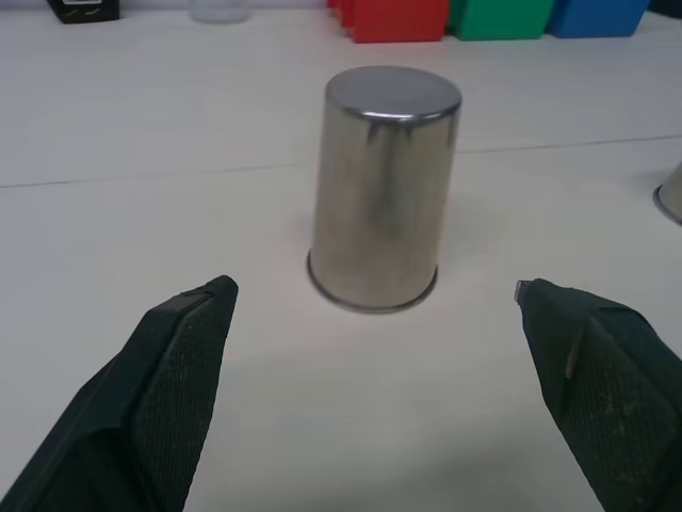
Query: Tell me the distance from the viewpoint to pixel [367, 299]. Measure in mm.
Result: Approximately 185 mm.
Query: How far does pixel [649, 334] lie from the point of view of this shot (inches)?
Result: Estimated at 2.7 in.
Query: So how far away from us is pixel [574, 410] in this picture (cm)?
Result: Depth: 7.6 cm.
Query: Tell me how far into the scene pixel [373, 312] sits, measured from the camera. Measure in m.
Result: It's 0.186 m away.
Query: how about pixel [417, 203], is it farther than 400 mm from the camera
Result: no
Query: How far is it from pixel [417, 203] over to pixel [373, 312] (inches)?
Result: Around 2.1 in, point to point.
